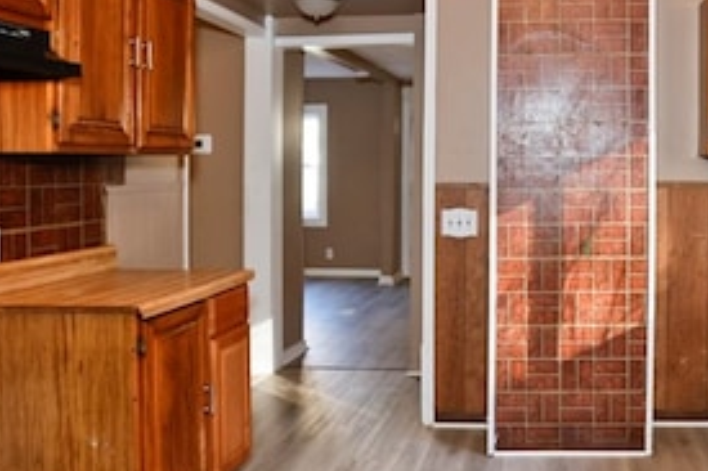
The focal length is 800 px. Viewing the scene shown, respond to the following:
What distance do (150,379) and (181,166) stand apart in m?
1.91

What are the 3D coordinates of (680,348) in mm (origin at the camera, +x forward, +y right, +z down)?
(3759, 1626, 572)

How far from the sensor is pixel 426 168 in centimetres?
405

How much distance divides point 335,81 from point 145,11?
693cm

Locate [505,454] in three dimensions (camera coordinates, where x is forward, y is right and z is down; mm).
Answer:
(3603, 697, 1002)

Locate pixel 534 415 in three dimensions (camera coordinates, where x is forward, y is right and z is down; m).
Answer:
(3.60, 0.83, 0.83)

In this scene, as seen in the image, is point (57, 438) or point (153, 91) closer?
point (57, 438)

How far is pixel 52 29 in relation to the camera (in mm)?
2831

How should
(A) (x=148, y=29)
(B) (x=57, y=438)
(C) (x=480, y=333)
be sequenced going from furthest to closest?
(C) (x=480, y=333), (A) (x=148, y=29), (B) (x=57, y=438)

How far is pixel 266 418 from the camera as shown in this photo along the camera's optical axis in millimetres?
4418

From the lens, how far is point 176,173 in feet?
14.4

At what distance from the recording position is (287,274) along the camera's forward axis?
5523mm

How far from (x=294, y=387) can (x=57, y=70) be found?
9.12 ft

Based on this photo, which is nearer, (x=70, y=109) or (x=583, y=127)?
(x=70, y=109)

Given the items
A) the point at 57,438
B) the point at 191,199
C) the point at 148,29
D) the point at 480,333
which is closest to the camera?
the point at 57,438

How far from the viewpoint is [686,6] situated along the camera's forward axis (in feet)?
12.1

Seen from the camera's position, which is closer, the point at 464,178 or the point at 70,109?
the point at 70,109

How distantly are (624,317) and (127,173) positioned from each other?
7.69ft

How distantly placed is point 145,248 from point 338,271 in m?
6.16

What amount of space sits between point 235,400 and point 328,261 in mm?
6890

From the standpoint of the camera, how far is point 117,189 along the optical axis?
12.6 feet

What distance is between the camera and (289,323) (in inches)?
222

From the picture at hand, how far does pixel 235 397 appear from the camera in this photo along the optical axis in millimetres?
3362
